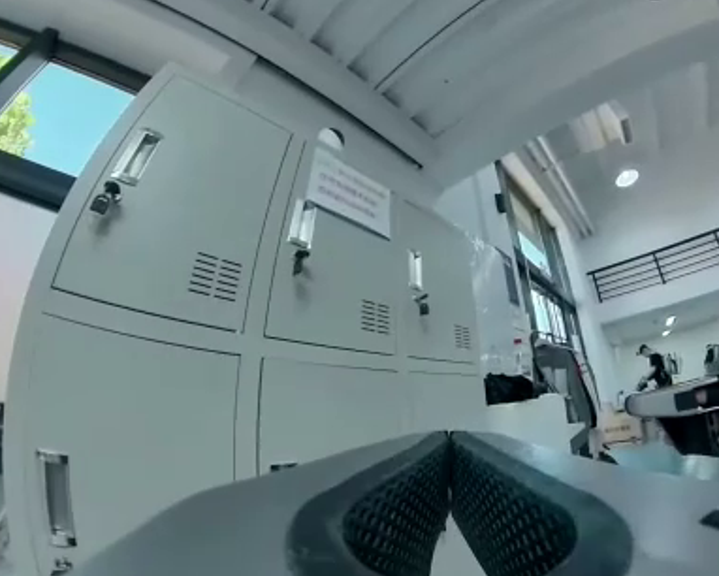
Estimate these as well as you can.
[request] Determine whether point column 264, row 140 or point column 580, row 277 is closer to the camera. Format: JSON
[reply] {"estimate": "point column 264, row 140"}
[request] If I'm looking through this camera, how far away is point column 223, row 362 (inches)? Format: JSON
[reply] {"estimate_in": 15.6}
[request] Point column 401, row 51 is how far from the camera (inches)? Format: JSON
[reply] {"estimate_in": 51.3}
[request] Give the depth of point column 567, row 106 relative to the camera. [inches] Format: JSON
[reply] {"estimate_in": 44.2}
